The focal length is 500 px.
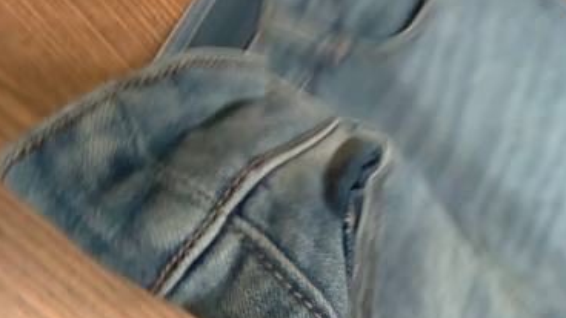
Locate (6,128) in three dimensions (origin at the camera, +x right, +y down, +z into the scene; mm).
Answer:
(-145, -16, 273)

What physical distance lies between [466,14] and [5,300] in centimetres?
33.1

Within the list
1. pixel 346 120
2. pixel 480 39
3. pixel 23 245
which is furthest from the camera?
pixel 480 39

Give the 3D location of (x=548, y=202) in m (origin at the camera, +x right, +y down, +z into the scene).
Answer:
(0.193, 0.031, 0.349)

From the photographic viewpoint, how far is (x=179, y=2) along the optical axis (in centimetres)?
29.5

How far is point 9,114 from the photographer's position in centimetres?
27.4

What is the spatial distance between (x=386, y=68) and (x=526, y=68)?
0.356 feet

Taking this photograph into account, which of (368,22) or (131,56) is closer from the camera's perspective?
(131,56)

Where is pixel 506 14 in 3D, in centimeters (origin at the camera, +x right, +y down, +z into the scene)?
(15.7, -10.1, 34.6)

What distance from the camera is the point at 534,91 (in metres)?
0.350

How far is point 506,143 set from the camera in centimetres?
34.4

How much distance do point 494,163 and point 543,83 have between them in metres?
0.070

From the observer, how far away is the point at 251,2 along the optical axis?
30.5cm

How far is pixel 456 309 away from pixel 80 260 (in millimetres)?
239

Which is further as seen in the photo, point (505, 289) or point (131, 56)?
point (505, 289)

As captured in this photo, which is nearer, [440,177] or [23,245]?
[23,245]

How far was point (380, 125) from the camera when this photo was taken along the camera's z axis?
325mm

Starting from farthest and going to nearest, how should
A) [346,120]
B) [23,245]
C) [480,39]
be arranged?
[480,39] > [346,120] > [23,245]

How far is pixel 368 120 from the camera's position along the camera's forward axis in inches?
12.70

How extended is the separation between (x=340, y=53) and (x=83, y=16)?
14.9 centimetres

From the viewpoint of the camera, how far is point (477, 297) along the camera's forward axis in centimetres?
33.6

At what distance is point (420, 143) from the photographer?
331 millimetres
